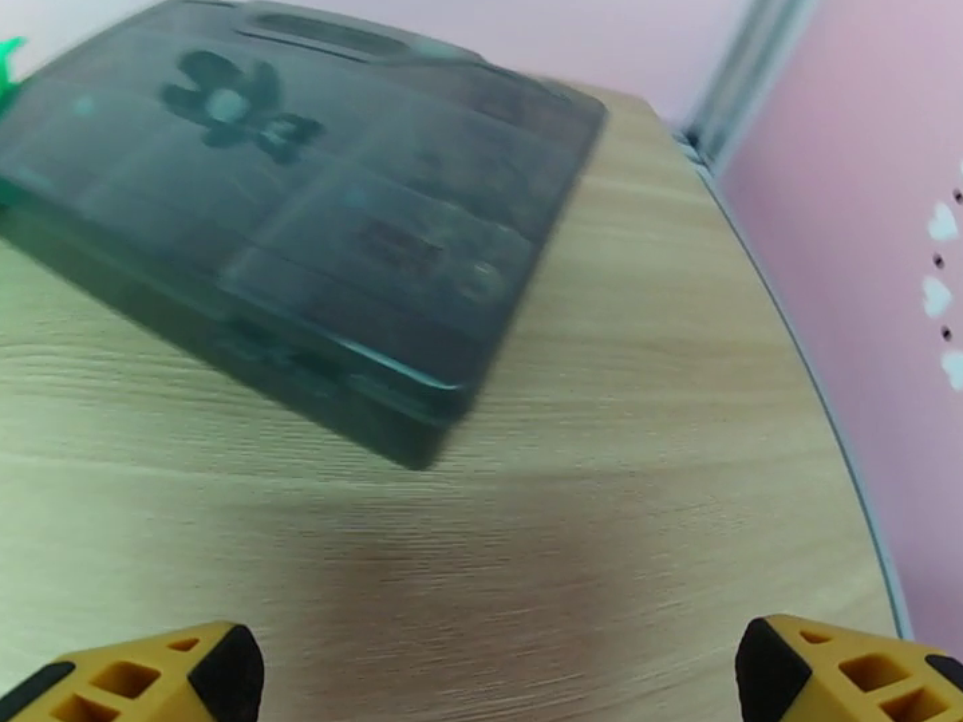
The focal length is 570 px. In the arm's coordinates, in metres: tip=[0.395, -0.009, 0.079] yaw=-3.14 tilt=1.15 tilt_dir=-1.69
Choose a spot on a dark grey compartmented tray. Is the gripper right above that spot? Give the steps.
Dark grey compartmented tray: at (287, 241)
Going straight down, the gripper lands at: (439, 697)
Error right in the image ≈ -0.061 m
Error up in the image ≈ 0.108 m
Image right, in the arm's axes = (cos(yaw), sin(yaw)) = (cos(-3.14), sin(-3.14)) = (-1.000, -0.002)
Image up, in the arm's axes = (-sin(yaw), cos(yaw)) = (0.002, -1.000)
Move = error right · image right + error up · image up = -0.061 · (-1.000, -0.002) + 0.108 · (0.002, -1.000) = (0.061, -0.108) m
Goal = tip + move = (0.395, -0.009) + (0.061, -0.108) = (0.456, -0.117) m
Length of the move = √(0.061² + (-0.108)²) = 0.124 m
Lined up (within 0.02 m)? 0.124 ≥ 0.02, so no
